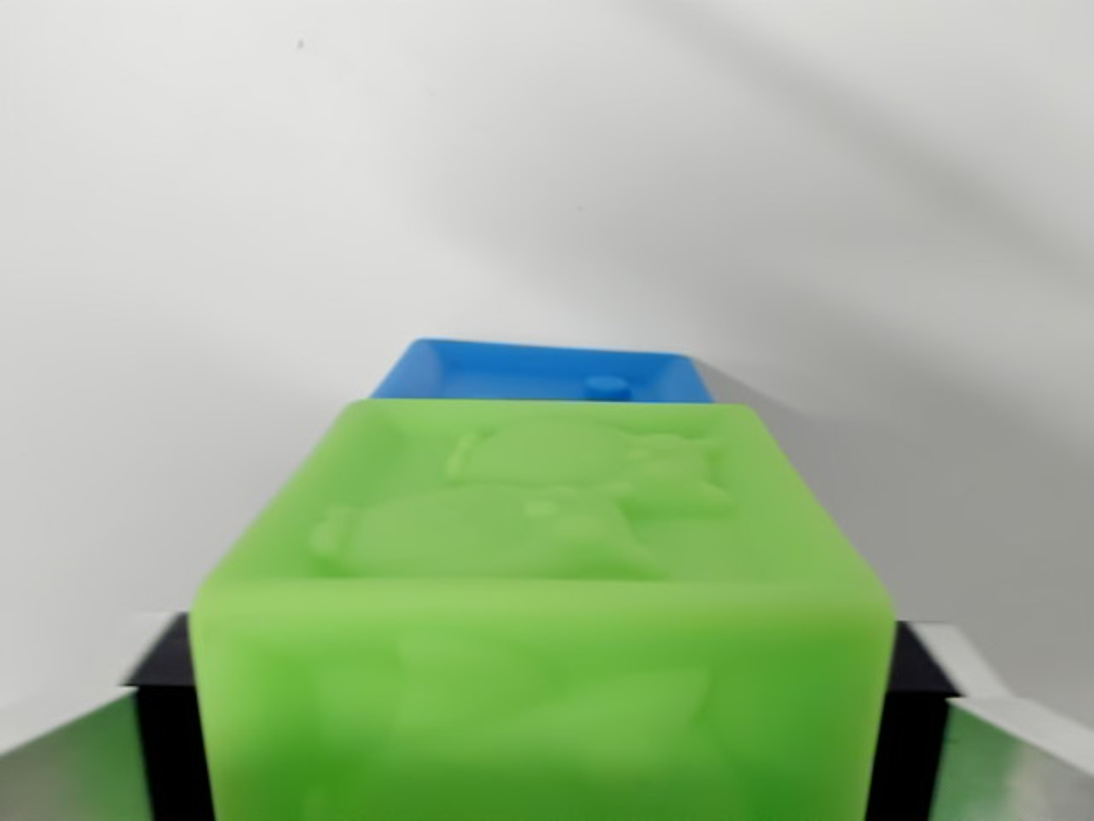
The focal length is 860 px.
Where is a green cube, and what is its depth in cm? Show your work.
Location: (499, 611)
Edges: (194, 610), (891, 610)
Span in pixels = 891 - 194 = 697 px
Physical span ≈ 5.8 cm
Distance = focal length · physical span / span in pixels = 860 · 5.8 / 697 = 7.2 cm
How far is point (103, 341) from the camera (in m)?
0.162
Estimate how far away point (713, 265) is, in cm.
15.8
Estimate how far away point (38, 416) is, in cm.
16.6
